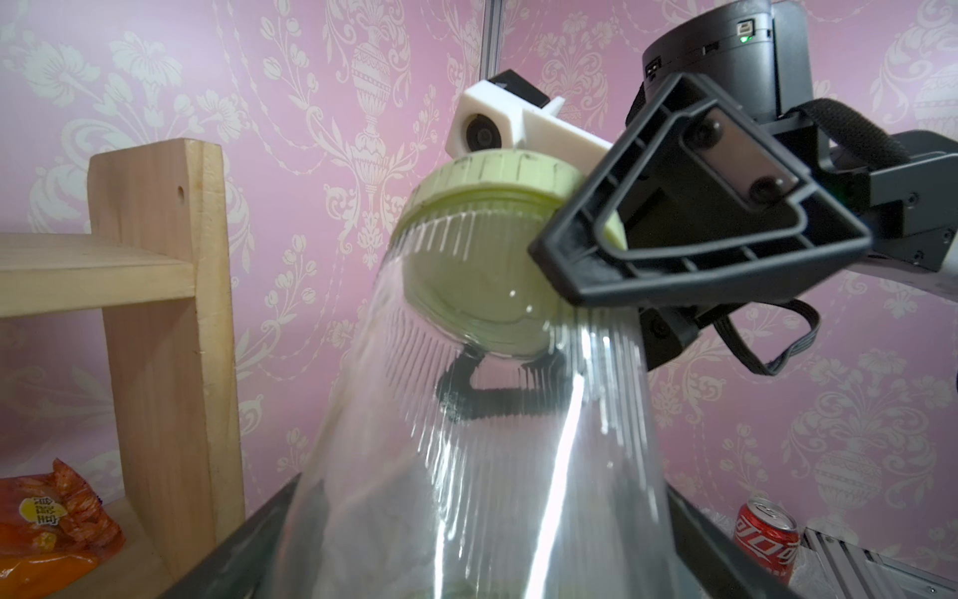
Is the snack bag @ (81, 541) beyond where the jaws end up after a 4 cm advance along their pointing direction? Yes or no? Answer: yes
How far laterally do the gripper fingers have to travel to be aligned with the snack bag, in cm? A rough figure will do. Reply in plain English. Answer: 26 cm left or so.
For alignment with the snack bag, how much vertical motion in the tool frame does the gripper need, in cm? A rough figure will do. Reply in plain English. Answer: Shift 15 cm down to line up.
